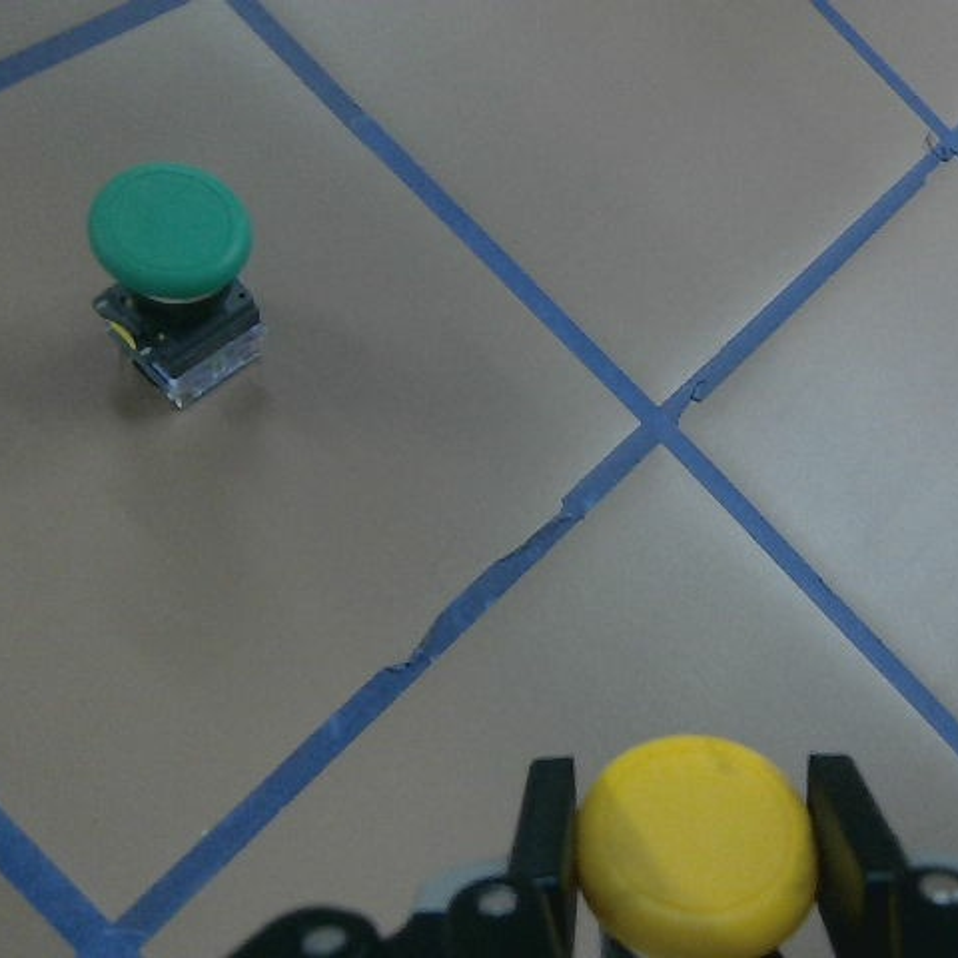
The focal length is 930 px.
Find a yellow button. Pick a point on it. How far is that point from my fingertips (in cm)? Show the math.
Where the fingertips would meet: at (689, 815), depth ≈ 16.0 cm
Yellow button: at (693, 829), depth ≈ 13.7 cm
Forward = object depth − fingertip depth = 13.7 − 16.0 = -2.3 cm
Right of the fingertips ≈ -0.1 cm
Down from the fingertips ≈ -0.6 cm
Distance = √(forward² + right² + down²) = √((-2.3)² + (-0.1)² + (-0.6)²) = 2.4 cm
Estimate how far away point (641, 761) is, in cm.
14.9
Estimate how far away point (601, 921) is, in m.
0.13
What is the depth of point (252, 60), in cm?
33.8
